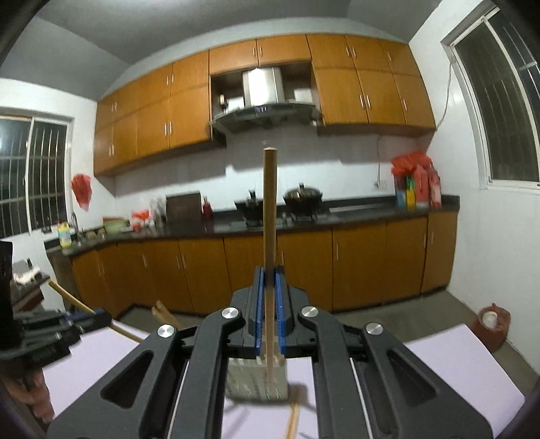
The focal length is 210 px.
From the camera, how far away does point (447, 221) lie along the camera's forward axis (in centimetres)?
125.5

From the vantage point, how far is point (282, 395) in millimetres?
290

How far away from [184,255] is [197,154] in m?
1.07

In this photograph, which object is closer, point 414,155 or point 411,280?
point 411,280

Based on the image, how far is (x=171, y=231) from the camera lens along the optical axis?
1677mm

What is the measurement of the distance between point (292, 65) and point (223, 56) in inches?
25.40

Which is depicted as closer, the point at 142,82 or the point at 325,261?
the point at 325,261

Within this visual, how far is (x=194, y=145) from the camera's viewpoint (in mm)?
1697

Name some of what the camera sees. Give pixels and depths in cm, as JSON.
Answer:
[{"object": "slotted utensil holder", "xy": [258, 377], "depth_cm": 27.7}]

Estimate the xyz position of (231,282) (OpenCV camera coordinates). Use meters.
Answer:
(-0.291, 0.481, 1.520)

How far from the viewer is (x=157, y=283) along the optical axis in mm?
1611

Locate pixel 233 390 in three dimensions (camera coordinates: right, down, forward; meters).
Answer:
(-0.071, 0.330, 0.296)

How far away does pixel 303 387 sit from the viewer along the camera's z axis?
0.33 meters

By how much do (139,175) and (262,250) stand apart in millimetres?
1825

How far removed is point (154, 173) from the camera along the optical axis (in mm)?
2092

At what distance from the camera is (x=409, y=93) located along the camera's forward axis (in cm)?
131.9

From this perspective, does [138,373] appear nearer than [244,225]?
Yes

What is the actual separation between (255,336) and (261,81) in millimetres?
1909
